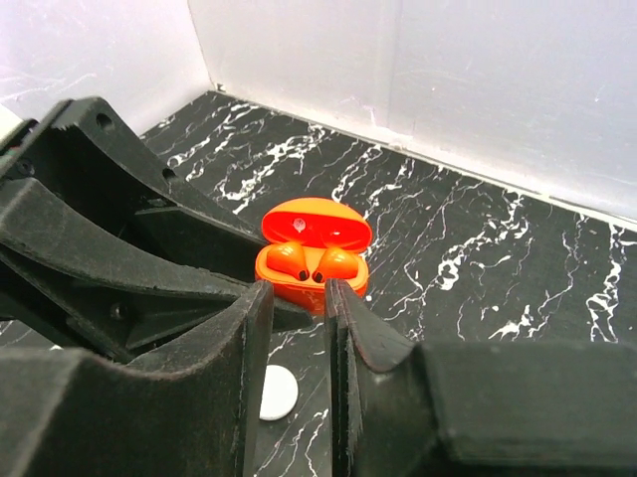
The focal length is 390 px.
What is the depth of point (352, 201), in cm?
54.2
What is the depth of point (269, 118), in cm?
69.2
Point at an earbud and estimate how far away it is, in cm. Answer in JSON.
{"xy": [286, 257], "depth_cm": 16.3}
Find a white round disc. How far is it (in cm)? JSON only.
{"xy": [280, 397], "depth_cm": 35.9}
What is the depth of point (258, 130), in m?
0.670
